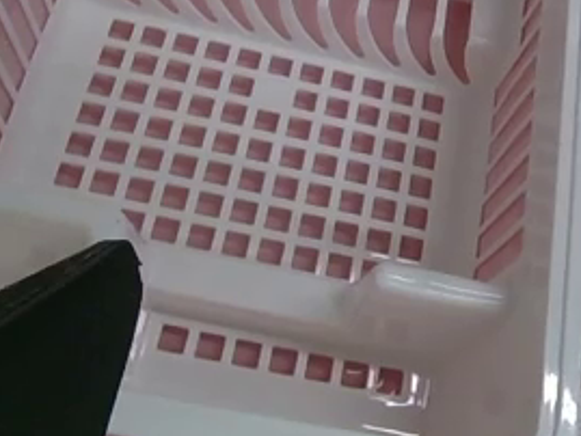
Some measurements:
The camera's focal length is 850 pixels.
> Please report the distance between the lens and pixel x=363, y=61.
0.529 meters
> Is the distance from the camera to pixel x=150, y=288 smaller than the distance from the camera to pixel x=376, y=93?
yep
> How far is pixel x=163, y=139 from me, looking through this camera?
0.509 meters
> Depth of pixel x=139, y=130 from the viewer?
0.504 meters
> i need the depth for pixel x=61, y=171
0.494 meters
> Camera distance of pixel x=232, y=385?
0.467 meters
